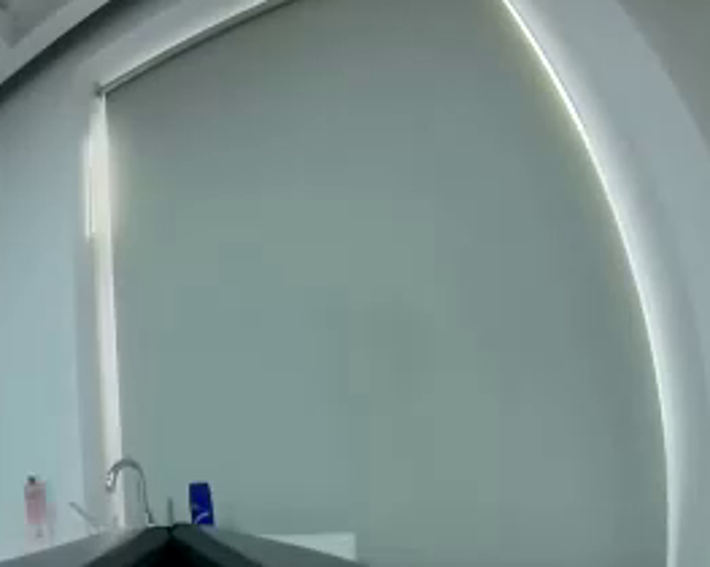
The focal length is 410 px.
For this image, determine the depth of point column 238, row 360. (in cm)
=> 113.8 cm
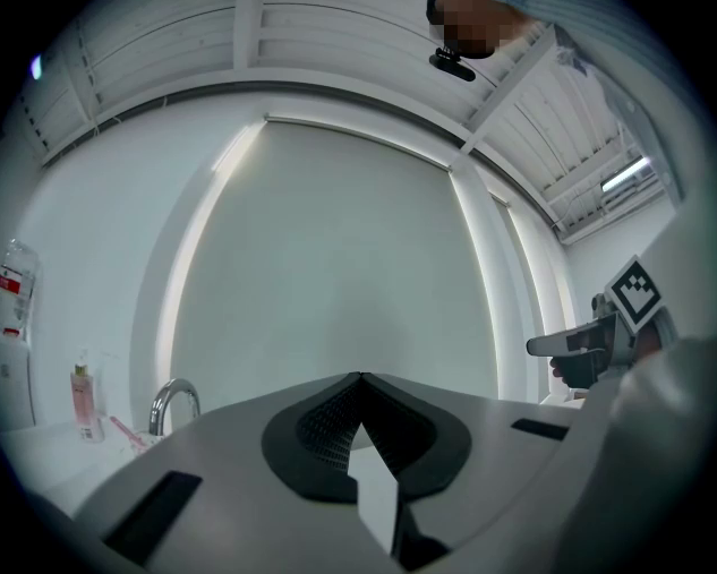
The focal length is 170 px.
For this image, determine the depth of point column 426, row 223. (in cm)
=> 92.7 cm
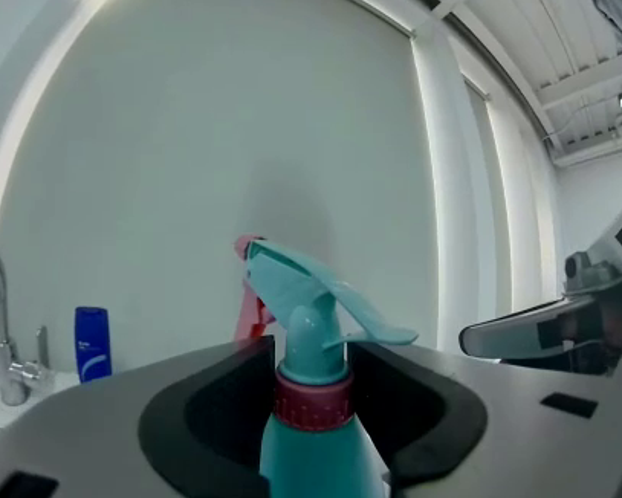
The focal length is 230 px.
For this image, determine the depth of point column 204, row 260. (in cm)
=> 53.5 cm
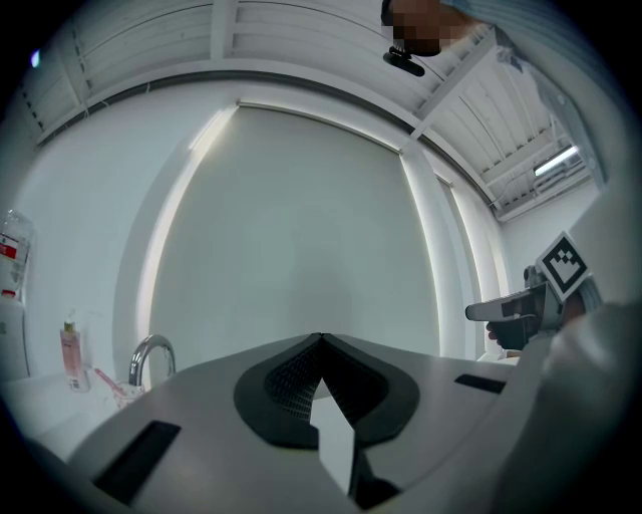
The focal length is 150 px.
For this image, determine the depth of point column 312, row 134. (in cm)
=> 95.0 cm
